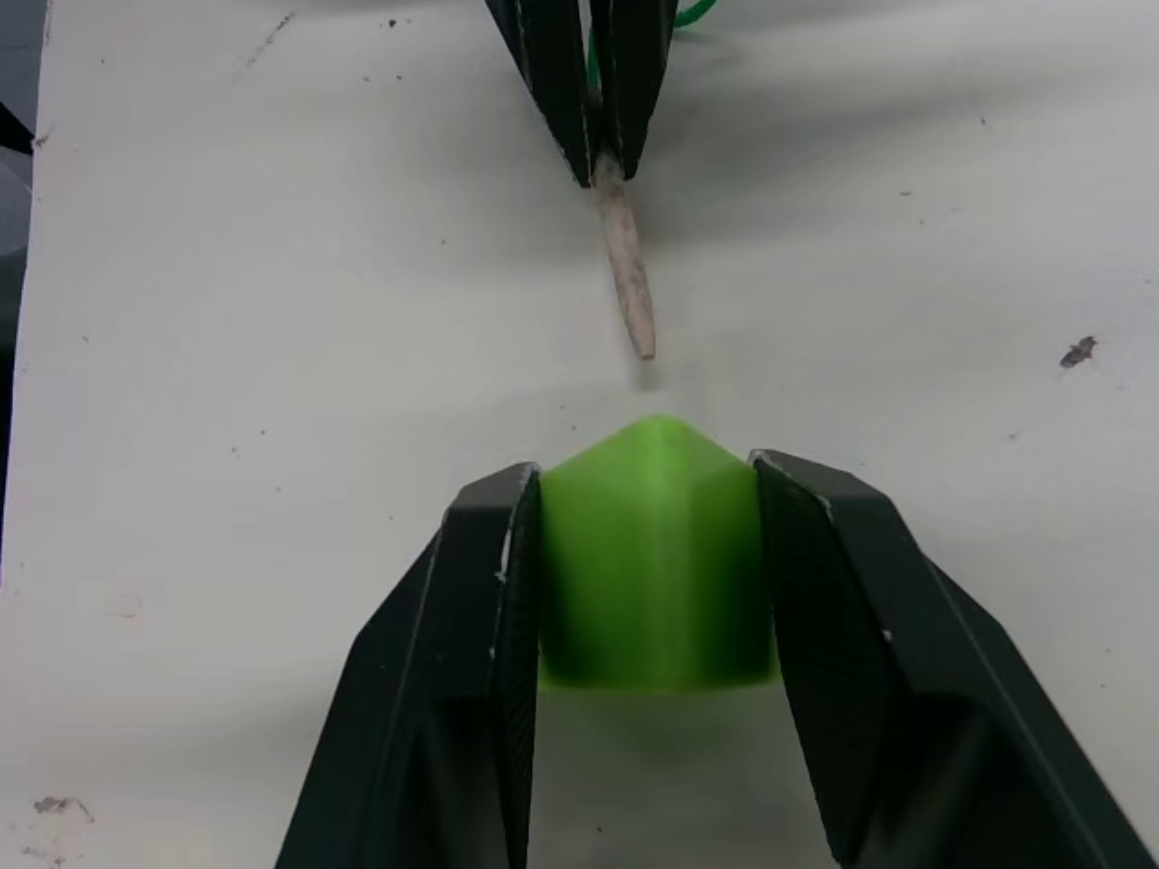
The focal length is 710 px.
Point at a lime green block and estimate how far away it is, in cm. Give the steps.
Location: (658, 589)
Opposite edges: (658, 417), (658, 690)
Size in pixels = 690 - 417 = 273 px
Actual size ≈ 3.1 cm
Distance = focal length * actual size / size in pixels = 710 * 3.1 / 273 = 8.1 cm
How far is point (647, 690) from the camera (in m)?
0.077
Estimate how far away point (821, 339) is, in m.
0.109
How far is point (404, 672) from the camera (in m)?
0.061
